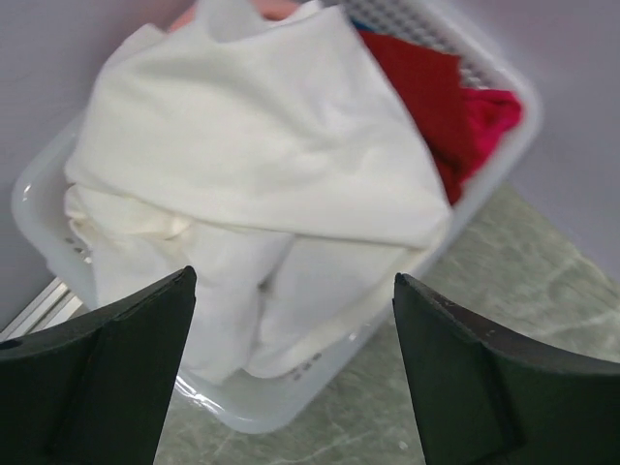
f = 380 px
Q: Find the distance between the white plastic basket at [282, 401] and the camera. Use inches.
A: About 10.4 in
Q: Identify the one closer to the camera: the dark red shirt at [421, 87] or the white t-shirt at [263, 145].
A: The white t-shirt
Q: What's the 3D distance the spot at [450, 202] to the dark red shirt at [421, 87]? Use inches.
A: About 3.5 in
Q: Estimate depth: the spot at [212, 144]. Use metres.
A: About 0.216 m
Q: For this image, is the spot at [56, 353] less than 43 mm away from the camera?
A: No
